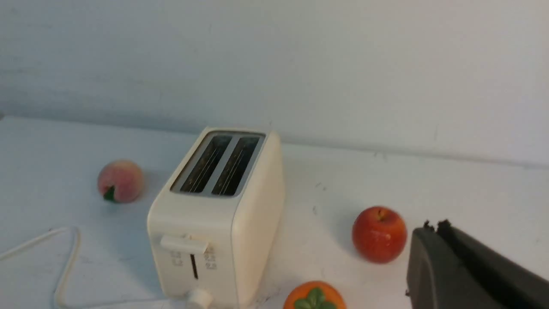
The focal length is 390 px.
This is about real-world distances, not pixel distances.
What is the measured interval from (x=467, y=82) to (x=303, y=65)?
0.288 metres

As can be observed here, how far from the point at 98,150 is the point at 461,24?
770mm

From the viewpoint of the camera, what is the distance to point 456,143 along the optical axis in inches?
29.49

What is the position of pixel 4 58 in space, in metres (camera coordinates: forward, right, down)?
(0.900, -0.644, -0.239)

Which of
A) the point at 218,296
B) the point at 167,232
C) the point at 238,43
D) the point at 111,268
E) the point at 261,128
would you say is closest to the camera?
the point at 167,232

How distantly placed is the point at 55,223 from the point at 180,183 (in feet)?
1.189

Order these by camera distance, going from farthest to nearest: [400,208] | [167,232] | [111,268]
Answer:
[400,208] > [111,268] > [167,232]

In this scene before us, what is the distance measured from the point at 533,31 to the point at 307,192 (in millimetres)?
440

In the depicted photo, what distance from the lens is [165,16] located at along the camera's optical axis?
0.734 metres

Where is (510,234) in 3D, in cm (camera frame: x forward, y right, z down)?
(60.2, 35.1, 11.2)

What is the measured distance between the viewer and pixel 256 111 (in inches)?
32.14

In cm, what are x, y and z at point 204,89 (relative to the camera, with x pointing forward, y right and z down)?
(81.3, -16.3, -15.2)

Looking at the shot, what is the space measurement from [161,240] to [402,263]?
13.64 inches

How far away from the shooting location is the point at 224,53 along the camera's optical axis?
75.2 cm

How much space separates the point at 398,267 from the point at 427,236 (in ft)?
1.664

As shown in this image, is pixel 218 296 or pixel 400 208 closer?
pixel 218 296

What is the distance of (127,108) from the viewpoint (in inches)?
35.47

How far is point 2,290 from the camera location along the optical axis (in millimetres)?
592

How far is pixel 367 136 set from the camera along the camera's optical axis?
30.96 inches

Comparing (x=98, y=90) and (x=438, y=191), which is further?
(x=98, y=90)

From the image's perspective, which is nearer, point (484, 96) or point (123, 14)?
point (484, 96)

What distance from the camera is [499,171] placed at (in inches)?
28.29

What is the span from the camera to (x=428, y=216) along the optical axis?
0.644 m
